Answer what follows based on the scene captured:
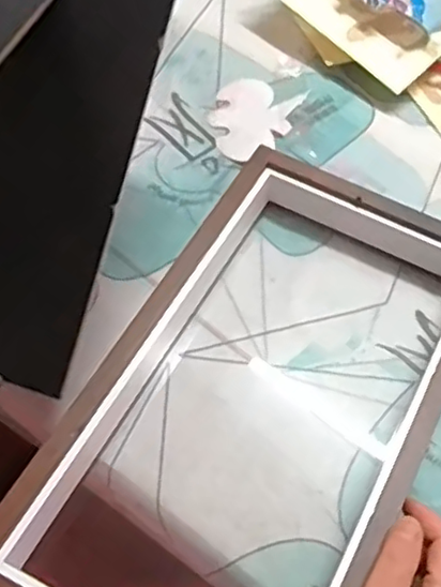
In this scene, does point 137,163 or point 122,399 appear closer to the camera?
point 122,399

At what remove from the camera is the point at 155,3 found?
0.389 m

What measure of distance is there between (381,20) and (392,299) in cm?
27.9

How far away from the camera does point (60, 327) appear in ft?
1.318

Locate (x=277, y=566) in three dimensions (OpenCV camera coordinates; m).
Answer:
(0.035, 0.167, 0.389)

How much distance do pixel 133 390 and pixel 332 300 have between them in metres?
0.160

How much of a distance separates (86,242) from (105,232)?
1.2cm

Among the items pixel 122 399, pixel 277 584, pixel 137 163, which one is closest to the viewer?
pixel 277 584

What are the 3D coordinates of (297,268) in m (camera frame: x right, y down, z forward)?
(0.060, -0.019, 0.502)

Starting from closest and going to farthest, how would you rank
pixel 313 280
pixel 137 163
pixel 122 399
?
pixel 122 399
pixel 313 280
pixel 137 163

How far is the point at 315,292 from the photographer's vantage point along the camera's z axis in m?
0.489

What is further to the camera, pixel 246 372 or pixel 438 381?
pixel 246 372

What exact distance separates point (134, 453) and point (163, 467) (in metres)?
0.021

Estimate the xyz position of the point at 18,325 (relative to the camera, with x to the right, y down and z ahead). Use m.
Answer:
(-0.118, 0.020, 0.399)

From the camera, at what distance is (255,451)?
0.429 metres

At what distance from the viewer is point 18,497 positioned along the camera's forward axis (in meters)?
0.373

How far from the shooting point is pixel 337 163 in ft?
1.823

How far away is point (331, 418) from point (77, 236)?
20.2 centimetres

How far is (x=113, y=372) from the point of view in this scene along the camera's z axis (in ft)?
1.359

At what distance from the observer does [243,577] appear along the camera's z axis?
390mm

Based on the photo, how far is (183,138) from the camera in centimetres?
57.2

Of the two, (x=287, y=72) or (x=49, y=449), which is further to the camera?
(x=287, y=72)

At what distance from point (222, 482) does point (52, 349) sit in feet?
0.443
